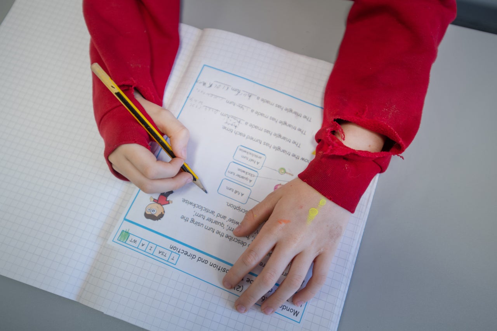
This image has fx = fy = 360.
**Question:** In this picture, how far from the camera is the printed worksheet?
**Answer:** Approx. 13.4 in

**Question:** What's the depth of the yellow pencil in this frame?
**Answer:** Approx. 12.0 in

